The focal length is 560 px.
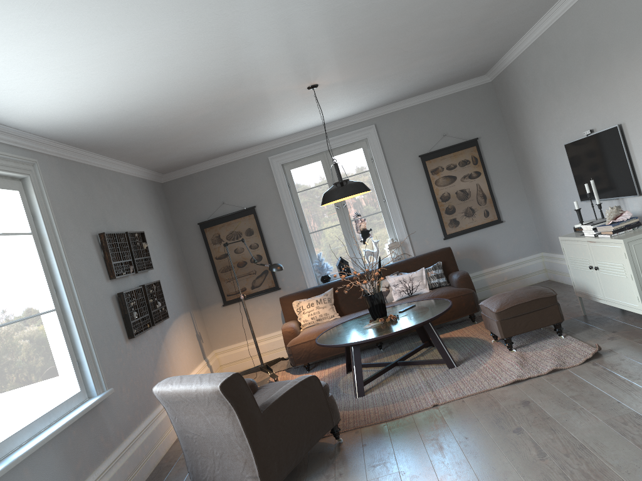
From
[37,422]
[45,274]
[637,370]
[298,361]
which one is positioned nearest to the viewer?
[37,422]

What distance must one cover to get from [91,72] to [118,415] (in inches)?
99.9

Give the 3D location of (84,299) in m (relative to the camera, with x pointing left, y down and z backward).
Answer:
(1.82, 0.48, -4.27)

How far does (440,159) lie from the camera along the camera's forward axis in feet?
23.4

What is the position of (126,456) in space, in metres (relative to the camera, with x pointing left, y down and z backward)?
(1.44, 1.63, -4.12)

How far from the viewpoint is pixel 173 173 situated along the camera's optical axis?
720 cm

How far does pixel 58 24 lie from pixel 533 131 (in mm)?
5180

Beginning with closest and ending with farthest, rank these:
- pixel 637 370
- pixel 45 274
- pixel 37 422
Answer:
pixel 37 422
pixel 637 370
pixel 45 274

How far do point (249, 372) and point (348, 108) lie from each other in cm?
325

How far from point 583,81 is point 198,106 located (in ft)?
11.0

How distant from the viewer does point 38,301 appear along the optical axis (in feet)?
13.1

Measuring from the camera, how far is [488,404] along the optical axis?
373 centimetres

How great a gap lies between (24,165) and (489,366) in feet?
12.5

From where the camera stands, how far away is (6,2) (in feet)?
7.60

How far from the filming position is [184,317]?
6.54 metres

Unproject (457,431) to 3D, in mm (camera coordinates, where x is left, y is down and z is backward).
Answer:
(-851, 1215, -3471)

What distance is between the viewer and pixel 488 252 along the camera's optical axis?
7178 millimetres

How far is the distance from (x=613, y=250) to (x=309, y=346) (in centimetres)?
309

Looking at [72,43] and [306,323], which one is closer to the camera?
[72,43]

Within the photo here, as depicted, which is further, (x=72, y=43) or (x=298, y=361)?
(x=298, y=361)

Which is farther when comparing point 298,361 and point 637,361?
point 298,361

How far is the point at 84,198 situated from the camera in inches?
189

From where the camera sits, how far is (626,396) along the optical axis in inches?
128
